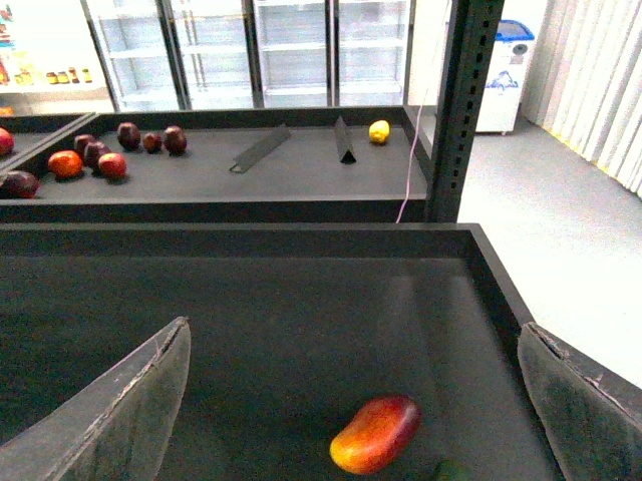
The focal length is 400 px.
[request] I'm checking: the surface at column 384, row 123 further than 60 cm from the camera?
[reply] yes
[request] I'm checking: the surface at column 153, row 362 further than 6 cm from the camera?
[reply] yes
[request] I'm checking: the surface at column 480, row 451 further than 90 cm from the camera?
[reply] no
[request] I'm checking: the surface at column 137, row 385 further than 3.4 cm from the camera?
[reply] yes
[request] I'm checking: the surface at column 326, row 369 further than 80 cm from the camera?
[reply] no
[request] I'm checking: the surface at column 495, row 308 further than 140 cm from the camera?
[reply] no
